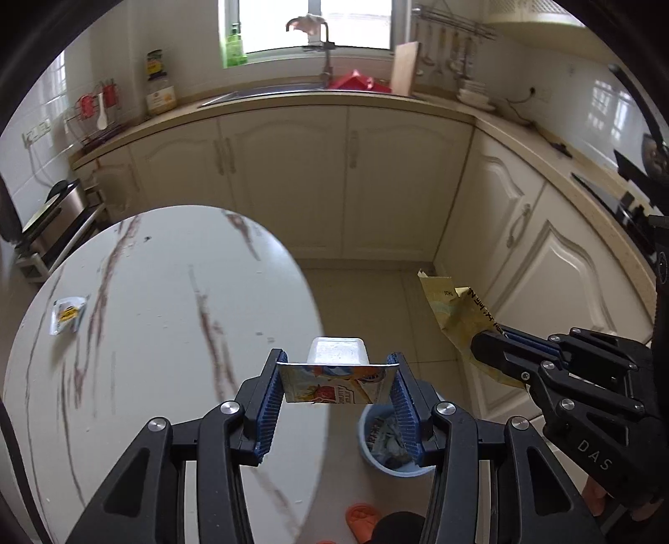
pixel <172, 270> z distance from camera:
0.257 m
farther from viewpoint pixel <400, 445> vs pixel <284, 379>:
pixel <400, 445>
distance camera to pixel <557, 246>:
0.371 m
pixel <343, 118> depth:
0.621 m
